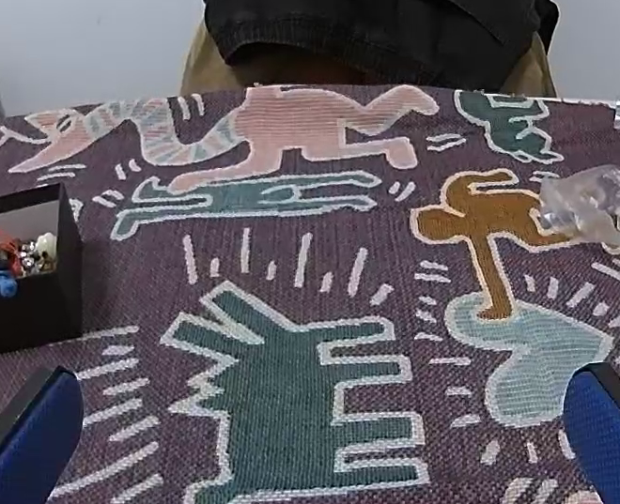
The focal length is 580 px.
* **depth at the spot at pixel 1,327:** 0.348 meters
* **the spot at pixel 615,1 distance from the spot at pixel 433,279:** 1.219 meters
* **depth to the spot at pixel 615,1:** 1.199 meters
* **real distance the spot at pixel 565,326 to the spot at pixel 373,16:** 0.542 meters
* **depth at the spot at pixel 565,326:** 0.358 meters
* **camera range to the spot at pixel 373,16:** 0.743 meters
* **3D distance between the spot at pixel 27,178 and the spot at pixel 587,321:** 0.530 meters
